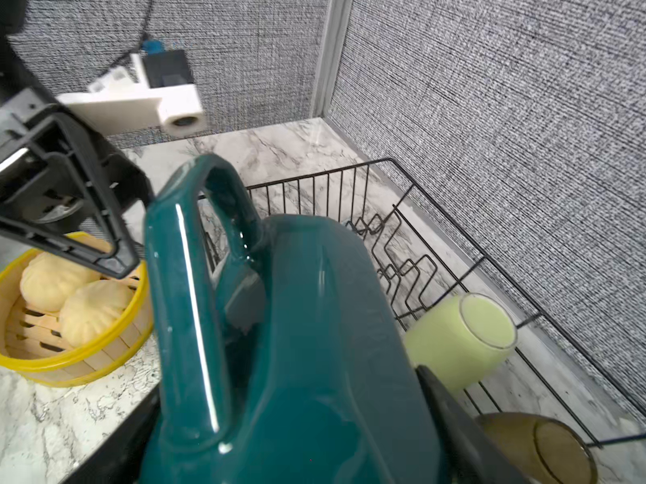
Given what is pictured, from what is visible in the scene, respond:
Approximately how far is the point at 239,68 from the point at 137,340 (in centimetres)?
58.8

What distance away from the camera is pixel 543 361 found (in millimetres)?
441

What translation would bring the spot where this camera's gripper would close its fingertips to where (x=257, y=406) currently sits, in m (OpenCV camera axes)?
(-0.002, -0.013, -0.035)

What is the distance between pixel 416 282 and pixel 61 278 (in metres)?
0.491

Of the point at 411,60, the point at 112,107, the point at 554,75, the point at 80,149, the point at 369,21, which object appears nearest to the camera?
the point at 80,149

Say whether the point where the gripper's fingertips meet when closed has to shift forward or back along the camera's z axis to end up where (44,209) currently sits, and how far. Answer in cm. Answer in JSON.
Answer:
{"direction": "forward", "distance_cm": 5.2}

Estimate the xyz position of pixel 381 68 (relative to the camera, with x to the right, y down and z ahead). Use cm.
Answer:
(12.8, -36.9, 62.1)

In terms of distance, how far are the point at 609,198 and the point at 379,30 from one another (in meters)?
0.494

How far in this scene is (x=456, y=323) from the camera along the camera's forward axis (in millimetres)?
293

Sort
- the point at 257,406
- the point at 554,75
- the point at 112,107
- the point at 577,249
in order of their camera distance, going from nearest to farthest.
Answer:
the point at 257,406, the point at 112,107, the point at 554,75, the point at 577,249

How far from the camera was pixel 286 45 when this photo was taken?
2.098 feet

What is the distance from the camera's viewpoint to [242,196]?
0.087m

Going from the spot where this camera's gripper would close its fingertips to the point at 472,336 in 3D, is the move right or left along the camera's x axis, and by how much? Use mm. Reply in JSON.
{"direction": "right", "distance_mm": 153}

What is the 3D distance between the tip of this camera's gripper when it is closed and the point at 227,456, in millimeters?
43

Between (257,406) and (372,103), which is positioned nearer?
(257,406)

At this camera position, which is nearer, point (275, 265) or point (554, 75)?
point (275, 265)

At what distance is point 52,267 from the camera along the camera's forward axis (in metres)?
0.279

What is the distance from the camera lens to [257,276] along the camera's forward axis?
0.092 metres

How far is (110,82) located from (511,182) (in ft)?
1.811

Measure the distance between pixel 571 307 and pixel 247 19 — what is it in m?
0.770

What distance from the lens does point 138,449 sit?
7.0cm

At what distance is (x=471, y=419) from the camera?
7.9 cm

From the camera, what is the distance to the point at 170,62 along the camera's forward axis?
0.174 meters

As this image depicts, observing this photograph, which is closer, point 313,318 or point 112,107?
point 313,318

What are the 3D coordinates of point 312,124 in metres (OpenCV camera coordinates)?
(-0.033, -0.298, 0.725)

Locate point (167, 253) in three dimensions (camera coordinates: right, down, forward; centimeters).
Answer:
(-3.6, 0.2, 5.8)

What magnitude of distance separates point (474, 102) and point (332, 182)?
0.280 meters
